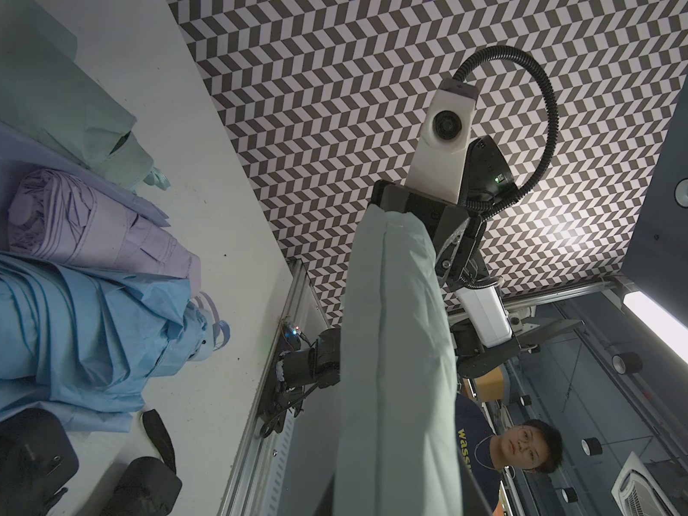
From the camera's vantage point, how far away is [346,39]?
0.530m

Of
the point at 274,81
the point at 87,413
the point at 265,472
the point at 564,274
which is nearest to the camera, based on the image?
the point at 87,413

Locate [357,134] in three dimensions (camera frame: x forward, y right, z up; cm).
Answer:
(60.8, 3.2, 23.7)

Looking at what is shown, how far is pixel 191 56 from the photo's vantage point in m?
0.503

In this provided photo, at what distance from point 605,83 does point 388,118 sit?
0.435m

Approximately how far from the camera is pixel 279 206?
0.696 meters

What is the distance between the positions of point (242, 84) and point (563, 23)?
23.24 inches

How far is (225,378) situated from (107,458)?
175 mm

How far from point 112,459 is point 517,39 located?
779mm

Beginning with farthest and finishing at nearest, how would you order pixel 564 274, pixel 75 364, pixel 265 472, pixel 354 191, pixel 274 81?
1. pixel 564 274
2. pixel 354 191
3. pixel 274 81
4. pixel 265 472
5. pixel 75 364

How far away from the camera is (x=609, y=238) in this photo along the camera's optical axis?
70.8 cm

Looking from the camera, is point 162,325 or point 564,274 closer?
point 162,325

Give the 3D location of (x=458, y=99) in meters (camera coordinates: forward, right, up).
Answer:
(0.202, 0.083, 0.105)

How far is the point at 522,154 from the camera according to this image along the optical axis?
0.597 meters

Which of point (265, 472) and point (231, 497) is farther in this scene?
point (265, 472)

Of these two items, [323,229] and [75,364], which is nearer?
[75,364]

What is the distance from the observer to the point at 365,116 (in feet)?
1.934

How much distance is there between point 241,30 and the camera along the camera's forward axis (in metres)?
0.535

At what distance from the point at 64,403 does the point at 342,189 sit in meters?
0.541

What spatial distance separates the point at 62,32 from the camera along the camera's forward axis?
0.293 meters

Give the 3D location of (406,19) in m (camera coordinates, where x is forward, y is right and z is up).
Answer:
(0.508, 0.111, 0.386)

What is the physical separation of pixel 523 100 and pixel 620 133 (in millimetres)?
254

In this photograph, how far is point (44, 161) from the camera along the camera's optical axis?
233 mm
